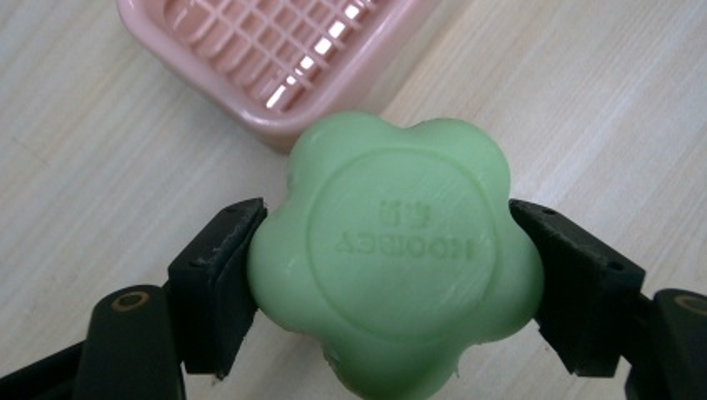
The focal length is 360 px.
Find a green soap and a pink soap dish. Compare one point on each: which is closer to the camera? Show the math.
Green soap: pixel (396, 270), depth ≈ 6.7 cm
Pink soap dish: pixel (269, 74), depth ≈ 14.1 cm
Depths: 6.7 < 14.1
Closer to the camera: green soap
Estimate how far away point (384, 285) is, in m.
0.067
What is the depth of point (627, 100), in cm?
15.7
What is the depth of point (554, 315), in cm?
7.7
